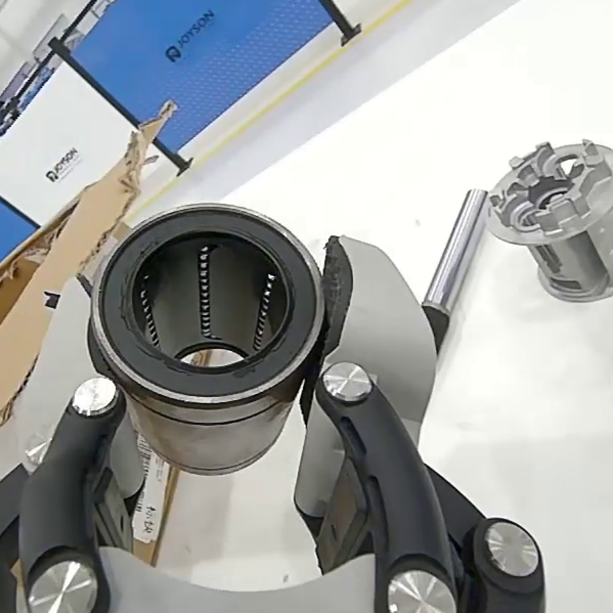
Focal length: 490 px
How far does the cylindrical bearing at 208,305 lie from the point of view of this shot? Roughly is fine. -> Estimated at 13 centimeters.
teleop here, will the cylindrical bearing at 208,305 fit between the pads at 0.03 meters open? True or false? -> false
